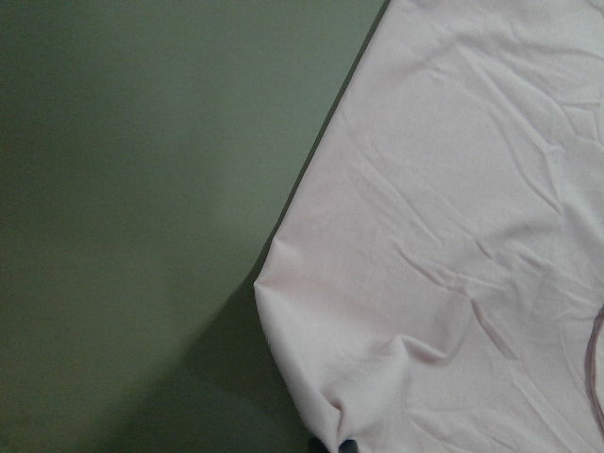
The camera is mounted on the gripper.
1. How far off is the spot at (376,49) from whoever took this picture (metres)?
Depth: 0.318 metres.
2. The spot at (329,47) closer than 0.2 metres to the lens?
nope
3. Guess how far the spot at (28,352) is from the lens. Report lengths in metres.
Roughly 0.252 metres from the viewpoint.
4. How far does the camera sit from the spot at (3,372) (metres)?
I'd estimate 0.248 metres.
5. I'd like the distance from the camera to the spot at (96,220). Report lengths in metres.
It's about 0.266 metres away.
